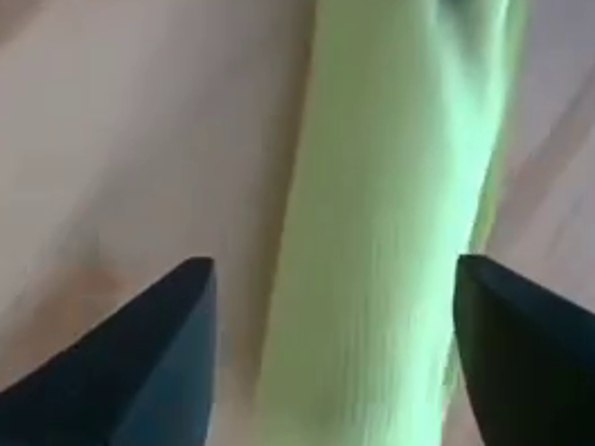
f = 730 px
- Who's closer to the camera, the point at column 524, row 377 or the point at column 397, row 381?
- the point at column 524, row 377
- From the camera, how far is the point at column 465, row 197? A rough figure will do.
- ~19 cm
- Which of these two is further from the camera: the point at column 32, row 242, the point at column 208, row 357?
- the point at column 32, row 242
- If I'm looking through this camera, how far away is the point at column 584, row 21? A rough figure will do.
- ~22 cm
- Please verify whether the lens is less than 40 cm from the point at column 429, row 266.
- yes
